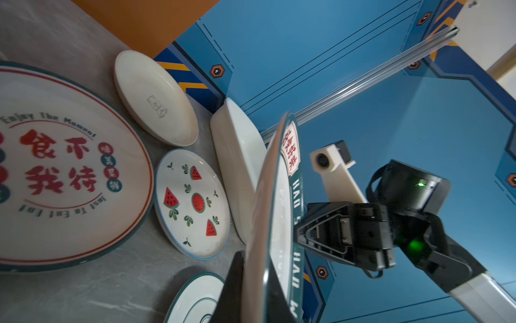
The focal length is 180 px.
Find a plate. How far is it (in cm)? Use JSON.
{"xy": [78, 176], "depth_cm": 20.7}
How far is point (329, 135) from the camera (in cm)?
83.5
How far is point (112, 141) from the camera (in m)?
0.262
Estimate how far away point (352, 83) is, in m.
0.804
